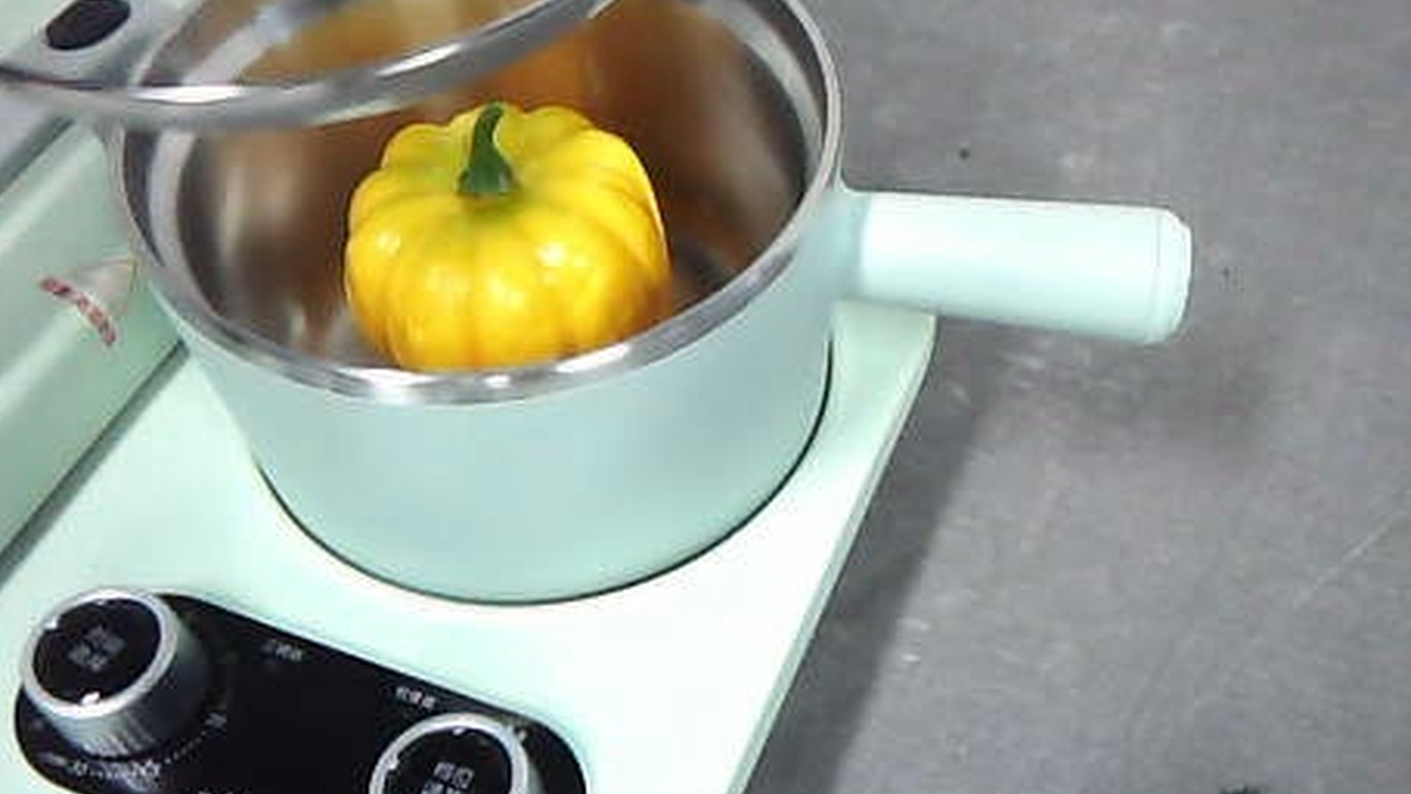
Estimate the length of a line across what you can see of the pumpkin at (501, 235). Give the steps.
True size: about 7.7 cm
Endpoints: (345, 255), (662, 215)
Apparent size = sqrt((662 - 345)^2 + (255 - 215)^2) = 320 px
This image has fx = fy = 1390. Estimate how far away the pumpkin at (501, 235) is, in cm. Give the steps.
Distance from the camera = focal length * true size / apparent size = 1390 * 7.7 / 320 = 33.4 cm
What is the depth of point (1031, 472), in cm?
43.1
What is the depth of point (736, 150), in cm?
35.4
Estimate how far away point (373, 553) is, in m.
0.329
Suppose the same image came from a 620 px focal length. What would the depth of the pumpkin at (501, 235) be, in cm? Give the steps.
Distance from the camera = focal length * true size / apparent size = 620 * 7.7 / 320 = 14.9 cm
